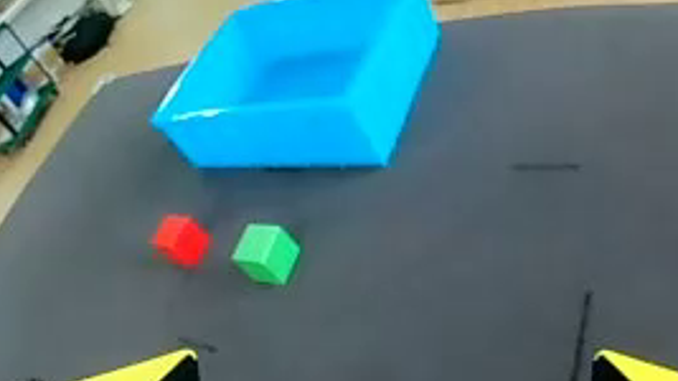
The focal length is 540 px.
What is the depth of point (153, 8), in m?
3.406
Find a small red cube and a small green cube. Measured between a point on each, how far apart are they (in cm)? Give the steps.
Small red cube: at (179, 242), depth ≈ 40.1 cm
Small green cube: at (265, 255), depth ≈ 35.0 cm
Gap in the image plane ≈ 8.8 cm
Depth gap = 40.1 - 35.0 = 5.1 cm
Total distance = √(gap in the image plane² + depth gap²) = √(8.8² + 5.1²) = 10.2 cm
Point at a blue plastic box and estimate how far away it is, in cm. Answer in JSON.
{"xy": [303, 80], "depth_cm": 52.8}
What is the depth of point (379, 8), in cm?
47.5
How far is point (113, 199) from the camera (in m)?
0.545
